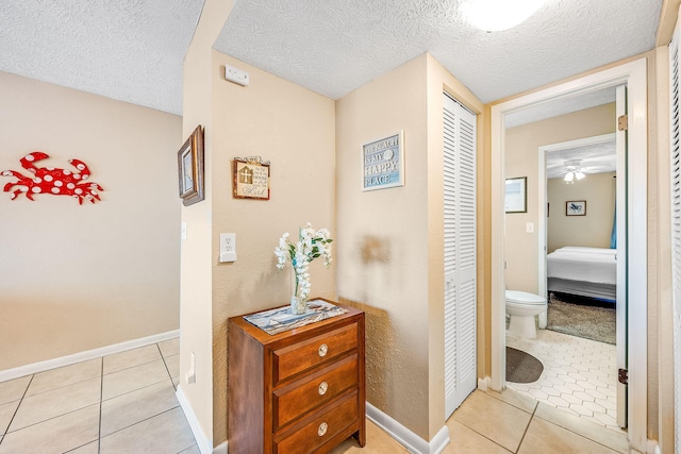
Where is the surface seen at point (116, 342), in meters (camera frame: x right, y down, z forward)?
(-2.14, 1.11, 2.54)

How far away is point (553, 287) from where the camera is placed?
4.18 m

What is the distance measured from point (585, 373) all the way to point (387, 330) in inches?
73.4

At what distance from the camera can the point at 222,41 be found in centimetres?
131

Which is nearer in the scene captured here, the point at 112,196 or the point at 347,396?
the point at 347,396

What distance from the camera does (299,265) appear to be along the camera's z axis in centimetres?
140

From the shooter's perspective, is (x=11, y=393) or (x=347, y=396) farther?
(x=11, y=393)

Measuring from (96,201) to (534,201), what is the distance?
4490 mm

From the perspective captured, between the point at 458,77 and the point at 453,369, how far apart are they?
1861mm

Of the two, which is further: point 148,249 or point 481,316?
point 148,249

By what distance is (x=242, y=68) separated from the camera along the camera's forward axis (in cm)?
147

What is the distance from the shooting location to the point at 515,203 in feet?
10.4

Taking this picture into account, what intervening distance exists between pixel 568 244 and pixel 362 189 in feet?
22.8

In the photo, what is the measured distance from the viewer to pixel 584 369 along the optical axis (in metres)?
2.21

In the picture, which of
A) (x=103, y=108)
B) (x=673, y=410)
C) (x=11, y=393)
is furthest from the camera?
(x=103, y=108)

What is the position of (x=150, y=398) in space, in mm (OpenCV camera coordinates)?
(-1346, 1214, 1884)

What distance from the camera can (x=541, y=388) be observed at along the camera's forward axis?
6.46ft

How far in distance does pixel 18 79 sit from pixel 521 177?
4.82 metres

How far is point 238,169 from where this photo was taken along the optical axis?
1.42 meters

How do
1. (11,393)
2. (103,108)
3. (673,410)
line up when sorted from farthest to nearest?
(103,108) → (11,393) → (673,410)

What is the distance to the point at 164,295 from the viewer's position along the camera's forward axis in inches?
110

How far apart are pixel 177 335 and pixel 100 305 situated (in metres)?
0.76

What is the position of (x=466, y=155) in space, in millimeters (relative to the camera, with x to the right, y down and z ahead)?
(886, -501, 1868)
